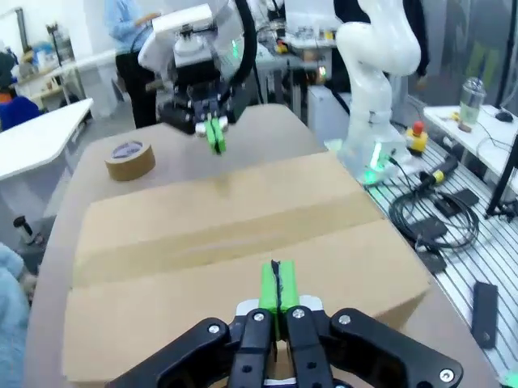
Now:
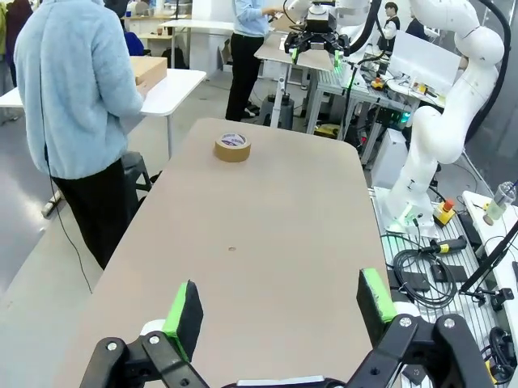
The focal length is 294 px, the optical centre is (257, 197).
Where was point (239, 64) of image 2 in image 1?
[133, 84]
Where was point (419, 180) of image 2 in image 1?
[380, 108]
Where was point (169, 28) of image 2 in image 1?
[57, 78]
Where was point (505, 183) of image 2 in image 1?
[468, 81]
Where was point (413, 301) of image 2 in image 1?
[438, 253]
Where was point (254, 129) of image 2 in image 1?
[152, 130]
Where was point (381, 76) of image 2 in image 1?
[282, 38]
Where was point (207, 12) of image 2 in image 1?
[88, 48]
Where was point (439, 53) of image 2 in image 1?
out of view
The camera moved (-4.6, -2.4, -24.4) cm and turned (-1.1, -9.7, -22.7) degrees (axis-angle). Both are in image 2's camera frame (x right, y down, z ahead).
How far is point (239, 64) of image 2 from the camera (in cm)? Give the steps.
In image 1: (133, 84)
Lens distortion: too large to triangulate
Estimated depth ≈ 228.9 cm
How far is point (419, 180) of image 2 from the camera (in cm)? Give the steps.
In image 1: (380, 108)
Lens distortion: too large to triangulate
Estimated depth ≈ 85.5 cm
